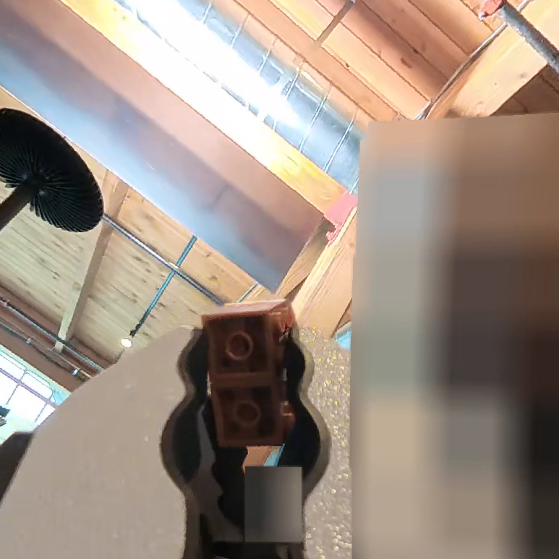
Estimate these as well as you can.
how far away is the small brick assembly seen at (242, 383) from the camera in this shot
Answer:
13.0 cm from the camera.
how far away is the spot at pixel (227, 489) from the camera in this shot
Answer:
16.9 cm from the camera.
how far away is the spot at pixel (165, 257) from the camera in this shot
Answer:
446.1 cm from the camera.
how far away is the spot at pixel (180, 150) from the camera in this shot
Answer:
276.0 cm from the camera.
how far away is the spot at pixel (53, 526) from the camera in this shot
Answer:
7.0 cm from the camera.
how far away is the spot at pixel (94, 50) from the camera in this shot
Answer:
271.1 cm from the camera.
